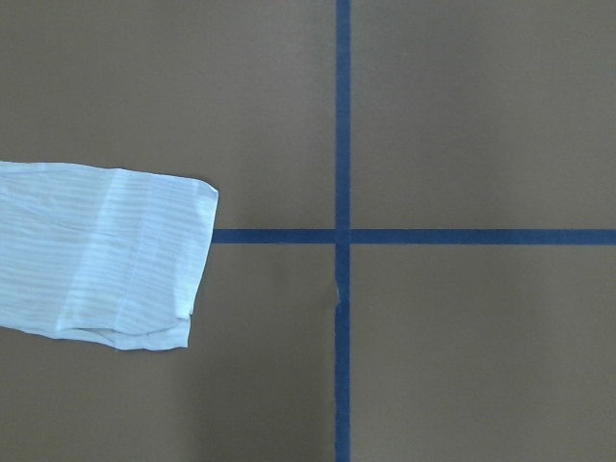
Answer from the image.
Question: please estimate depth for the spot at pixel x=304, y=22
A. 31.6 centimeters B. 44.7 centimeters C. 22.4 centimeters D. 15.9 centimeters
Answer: A

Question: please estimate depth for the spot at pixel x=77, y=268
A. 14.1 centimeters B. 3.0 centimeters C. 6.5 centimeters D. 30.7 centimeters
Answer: D

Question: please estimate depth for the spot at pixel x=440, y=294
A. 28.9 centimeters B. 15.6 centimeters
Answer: A

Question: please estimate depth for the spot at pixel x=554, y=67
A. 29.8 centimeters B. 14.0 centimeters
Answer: A

